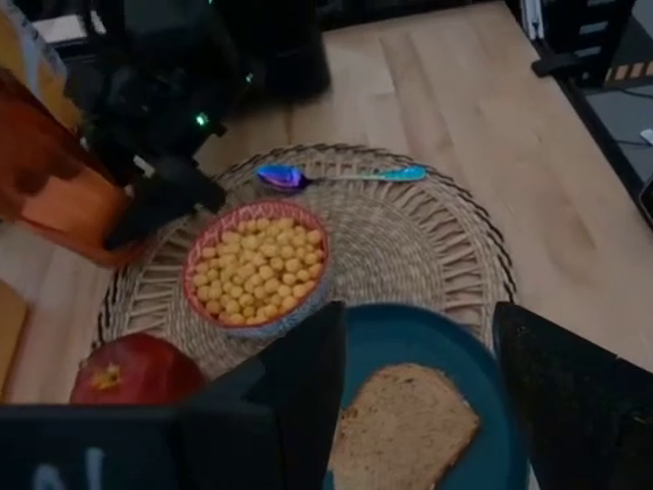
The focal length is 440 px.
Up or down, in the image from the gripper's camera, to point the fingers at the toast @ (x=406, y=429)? Down.
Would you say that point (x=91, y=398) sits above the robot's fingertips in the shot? No.
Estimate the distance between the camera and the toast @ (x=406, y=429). 311 mm.
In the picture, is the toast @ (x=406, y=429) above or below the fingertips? Below.
